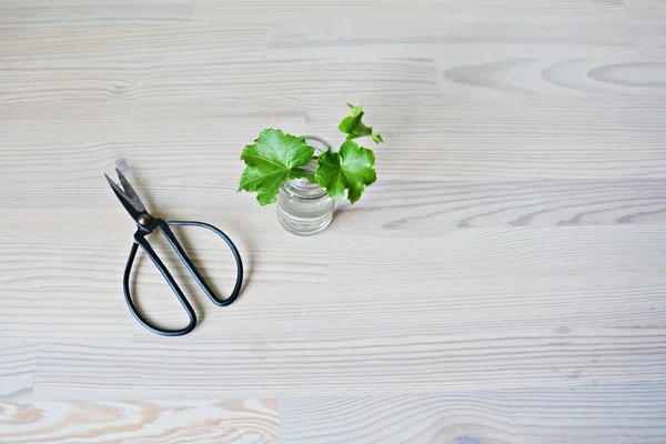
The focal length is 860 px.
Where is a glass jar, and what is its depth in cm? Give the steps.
Position in the image: (305, 200)
Endpoints: (300, 234), (316, 137)
Span in the image = √((316 - 300)² + (234 - 137)²) = 98 px
Physical span ≈ 9.4 cm
Distance from the camera = focal length · physical span / span in the image = 860 · 9.4 / 98 = 82.5 cm
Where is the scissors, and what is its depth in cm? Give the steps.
Position in the image: (175, 244)
Endpoints: (107, 175), (195, 324)
Span in the image = √((195 - 107)² + (324 - 175)²) = 173 px
Physical span ≈ 16.4 cm
Distance from the camera = focal length · physical span / span in the image = 860 · 16.4 / 173 = 81.5 cm
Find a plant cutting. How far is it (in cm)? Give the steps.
Position in the image: (309, 172)
Endpoints: (239, 190), (382, 141)
Span in the image = √((382 - 239)² + (190 - 141)²) = 151 px
Physical span ≈ 13.0 cm
Distance from the camera = focal length · physical span / span in the image = 860 · 13.0 / 151 = 74.0 cm
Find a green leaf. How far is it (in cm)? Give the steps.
Position in the image: (274, 163)
Endpoints: (239, 190), (304, 139)
Span in the image = √((304 - 239)² + (190 - 139)²) = 83 px
Physical span ≈ 7.1 cm
Distance from the camera = focal length · physical span / span in the image = 860 · 7.1 / 83 = 73.6 cm
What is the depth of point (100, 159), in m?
0.879
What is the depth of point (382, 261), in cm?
84.2
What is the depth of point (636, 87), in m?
0.948
